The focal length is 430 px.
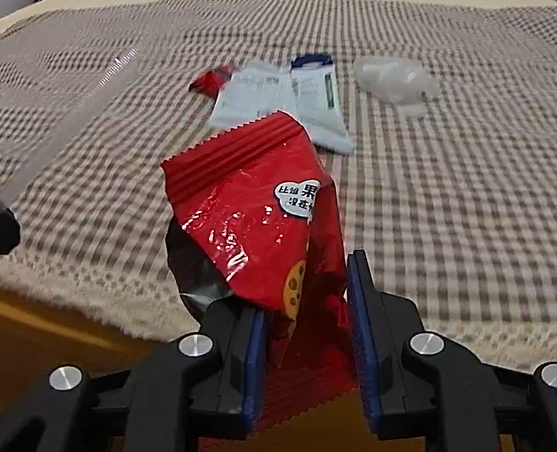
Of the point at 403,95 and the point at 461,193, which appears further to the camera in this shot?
the point at 403,95

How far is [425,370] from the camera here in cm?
7.5

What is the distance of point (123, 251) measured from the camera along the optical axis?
26.8 centimetres

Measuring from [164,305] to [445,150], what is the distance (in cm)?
26.9

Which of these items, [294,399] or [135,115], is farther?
[135,115]

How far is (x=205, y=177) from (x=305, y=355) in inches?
2.20

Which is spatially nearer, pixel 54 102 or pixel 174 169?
pixel 174 169

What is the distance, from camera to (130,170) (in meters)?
0.335

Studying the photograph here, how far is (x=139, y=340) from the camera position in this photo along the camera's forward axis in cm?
25.1

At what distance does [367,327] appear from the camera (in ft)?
0.292

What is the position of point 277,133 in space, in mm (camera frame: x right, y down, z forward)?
(0, -28, 129)

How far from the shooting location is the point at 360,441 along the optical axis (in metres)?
0.279

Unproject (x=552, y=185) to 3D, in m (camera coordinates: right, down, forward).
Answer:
(0.227, -0.026, 0.306)

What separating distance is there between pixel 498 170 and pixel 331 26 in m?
0.472

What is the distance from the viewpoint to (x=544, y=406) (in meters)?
0.059

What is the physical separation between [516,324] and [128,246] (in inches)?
9.59

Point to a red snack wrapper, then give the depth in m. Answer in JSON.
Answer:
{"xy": [256, 221], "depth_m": 0.108}

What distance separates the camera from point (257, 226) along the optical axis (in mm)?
107
